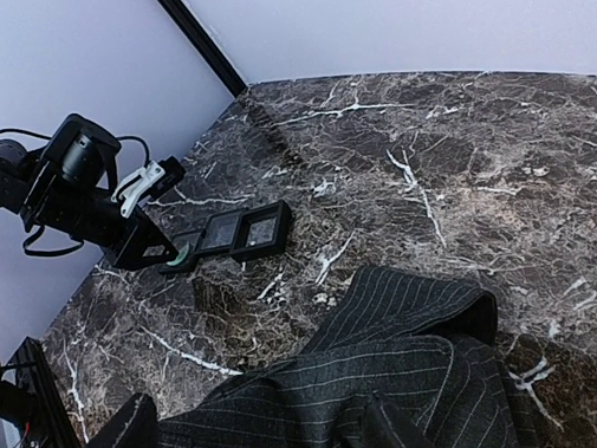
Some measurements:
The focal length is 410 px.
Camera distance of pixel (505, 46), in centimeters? 43.8 cm
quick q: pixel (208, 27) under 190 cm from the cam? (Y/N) Y
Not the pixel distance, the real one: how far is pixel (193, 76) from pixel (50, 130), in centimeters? 32.4 cm
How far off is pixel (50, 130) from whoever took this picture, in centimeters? 63.1 cm
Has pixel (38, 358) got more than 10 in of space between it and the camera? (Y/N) Y
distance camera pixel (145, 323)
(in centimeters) 51.6 cm
